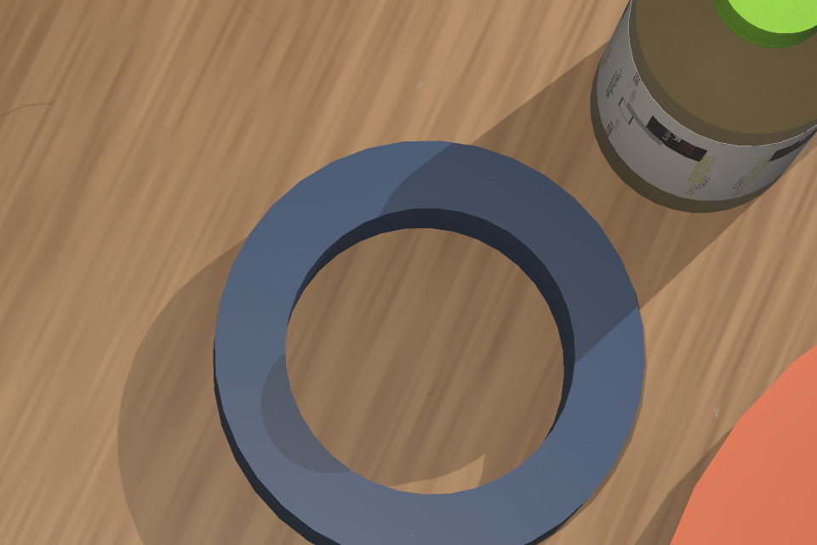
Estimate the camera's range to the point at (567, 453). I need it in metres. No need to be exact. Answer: Roughly 0.87m
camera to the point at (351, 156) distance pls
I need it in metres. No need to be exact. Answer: Roughly 0.88m
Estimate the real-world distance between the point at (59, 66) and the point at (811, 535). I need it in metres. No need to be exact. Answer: Roughly 0.24m
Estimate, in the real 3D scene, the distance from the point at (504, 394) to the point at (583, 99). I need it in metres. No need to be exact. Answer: Roughly 0.09m
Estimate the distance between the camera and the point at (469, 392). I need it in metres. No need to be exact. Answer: Roughly 0.89m
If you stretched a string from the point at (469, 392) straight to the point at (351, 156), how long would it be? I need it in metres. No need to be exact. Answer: Roughly 0.07m
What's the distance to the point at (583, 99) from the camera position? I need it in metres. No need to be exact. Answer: Roughly 0.91m
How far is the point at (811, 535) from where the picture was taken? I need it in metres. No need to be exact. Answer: Roughly 0.88m
